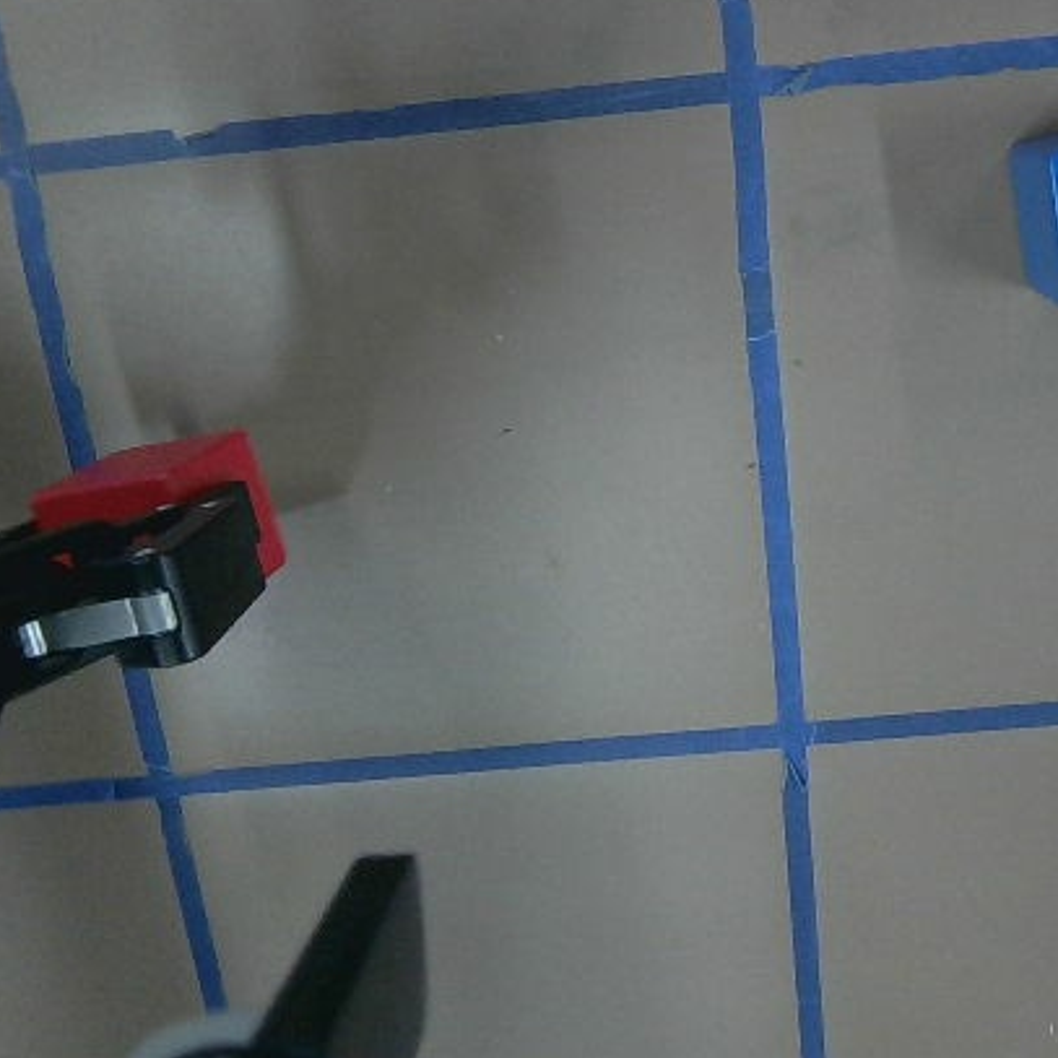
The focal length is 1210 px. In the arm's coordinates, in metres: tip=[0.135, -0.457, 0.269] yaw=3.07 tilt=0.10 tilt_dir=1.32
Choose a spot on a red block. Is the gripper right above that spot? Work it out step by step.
Red block: pixel (128, 484)
Where the gripper would land: (739, 440)
Error right in the image ≈ -0.175 m
Error up in the image ≈ 0.009 m, ignoring height (the point only appears below the landing spot because of the viewpoint)
Image right, in the arm's axes = (cos(yaw), sin(yaw)) = (cos(3.07), sin(3.07)) = (-0.997, 0.072)
Image up, in the arm's axes = (-sin(yaw), cos(yaw)) = (-0.072, -0.997)
Move = error right × image right + error up × image up = -0.175 × (-0.997, 0.072) + 0.009 × (-0.072, -0.997) = (0.174, -0.022) m
New position = tip + move = (0.135, -0.457) + (0.174, -0.022) = (0.309, -0.479) m
Length of the move = √(0.174² + (-0.022)²) = 0.175 m
Lined up (within 0.02 m)? 0.175 ≥ 0.02, so no
